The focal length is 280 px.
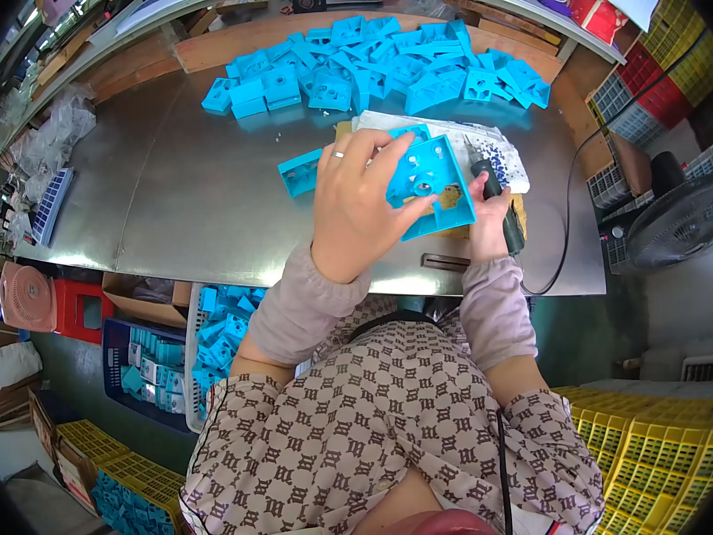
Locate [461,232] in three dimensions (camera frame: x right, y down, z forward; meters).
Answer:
(0.192, -0.064, 0.472)

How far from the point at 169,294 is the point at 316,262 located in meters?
1.002

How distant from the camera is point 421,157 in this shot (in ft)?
0.786

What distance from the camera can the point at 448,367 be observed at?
279 millimetres

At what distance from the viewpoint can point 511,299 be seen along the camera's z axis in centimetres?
32.7

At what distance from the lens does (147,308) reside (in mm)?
1024

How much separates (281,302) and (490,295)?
272 millimetres

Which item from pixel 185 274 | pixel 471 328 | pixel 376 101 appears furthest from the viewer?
pixel 376 101

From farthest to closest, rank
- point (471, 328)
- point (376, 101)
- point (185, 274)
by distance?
point (376, 101) → point (185, 274) → point (471, 328)

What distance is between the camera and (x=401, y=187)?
272mm

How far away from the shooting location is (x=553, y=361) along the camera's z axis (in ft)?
3.709

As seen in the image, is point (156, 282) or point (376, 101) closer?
point (376, 101)

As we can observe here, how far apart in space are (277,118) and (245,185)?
19.3cm

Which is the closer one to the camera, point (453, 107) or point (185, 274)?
point (185, 274)

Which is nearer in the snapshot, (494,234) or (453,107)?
(494,234)

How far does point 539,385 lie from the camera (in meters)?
0.276

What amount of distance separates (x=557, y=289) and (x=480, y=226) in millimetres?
269

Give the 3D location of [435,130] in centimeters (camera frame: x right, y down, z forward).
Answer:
(16.0, -27.5, 48.8)

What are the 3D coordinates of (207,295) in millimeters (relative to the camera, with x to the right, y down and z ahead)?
(-526, 103, 868)

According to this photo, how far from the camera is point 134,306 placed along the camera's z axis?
101.1 cm

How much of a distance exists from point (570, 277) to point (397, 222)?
0.488 m

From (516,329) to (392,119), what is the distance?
44.4 cm

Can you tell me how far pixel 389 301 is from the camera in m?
0.701
